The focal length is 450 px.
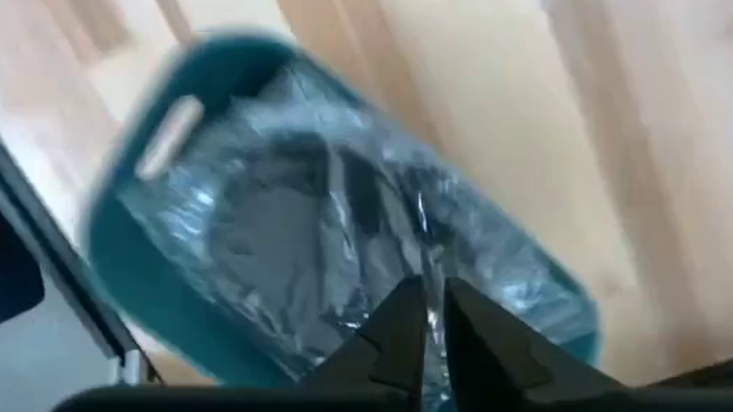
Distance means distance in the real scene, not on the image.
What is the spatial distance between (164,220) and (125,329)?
0.370ft

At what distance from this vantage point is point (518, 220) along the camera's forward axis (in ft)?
0.609

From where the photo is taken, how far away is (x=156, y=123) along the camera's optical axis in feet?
0.449

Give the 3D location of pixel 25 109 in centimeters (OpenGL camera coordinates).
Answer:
(-14.7, 4.2, -20.3)

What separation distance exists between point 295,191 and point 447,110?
71 millimetres

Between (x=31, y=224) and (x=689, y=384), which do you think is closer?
(x=689, y=384)

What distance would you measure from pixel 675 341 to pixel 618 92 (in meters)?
0.113

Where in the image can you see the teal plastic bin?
[362, 312]

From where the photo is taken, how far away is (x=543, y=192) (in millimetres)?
181

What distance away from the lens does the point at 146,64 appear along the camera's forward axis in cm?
19.0

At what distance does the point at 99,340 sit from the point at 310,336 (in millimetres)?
141

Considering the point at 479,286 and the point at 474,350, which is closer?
the point at 474,350

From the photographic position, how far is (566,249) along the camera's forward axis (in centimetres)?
18.6

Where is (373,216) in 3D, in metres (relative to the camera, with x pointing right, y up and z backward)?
(0.002, -0.003, -0.144)

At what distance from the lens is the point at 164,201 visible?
0.147 metres

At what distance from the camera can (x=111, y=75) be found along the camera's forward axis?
0.193 m

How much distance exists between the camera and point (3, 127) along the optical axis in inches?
8.12

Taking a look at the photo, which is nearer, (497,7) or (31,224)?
(497,7)
